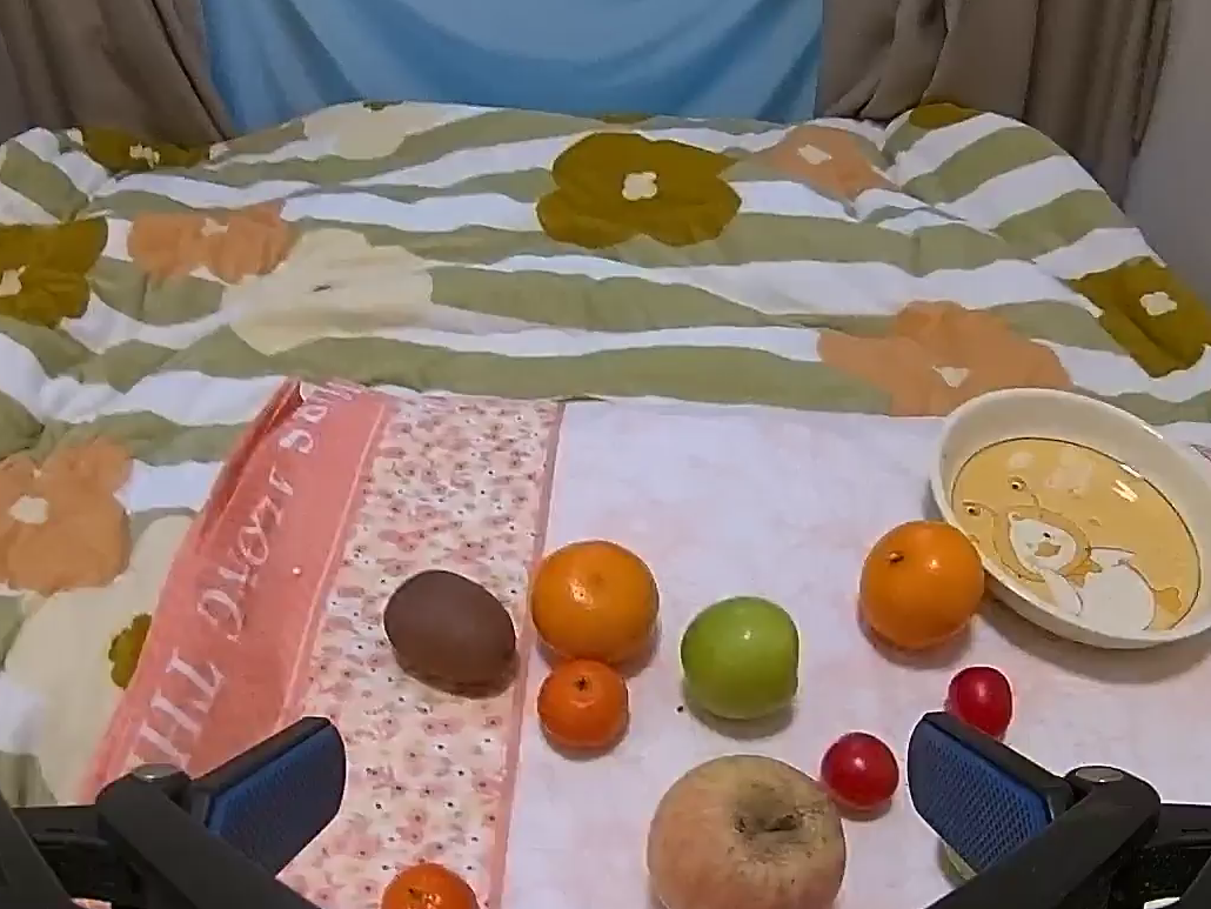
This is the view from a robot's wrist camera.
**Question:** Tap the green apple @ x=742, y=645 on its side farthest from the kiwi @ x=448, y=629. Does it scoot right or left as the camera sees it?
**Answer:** Left.

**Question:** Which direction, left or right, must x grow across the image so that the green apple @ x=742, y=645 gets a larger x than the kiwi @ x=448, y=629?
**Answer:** Right.

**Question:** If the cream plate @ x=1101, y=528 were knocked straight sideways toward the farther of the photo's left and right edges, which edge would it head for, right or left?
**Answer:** Left.

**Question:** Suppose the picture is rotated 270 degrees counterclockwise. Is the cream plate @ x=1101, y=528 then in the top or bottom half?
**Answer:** Bottom.

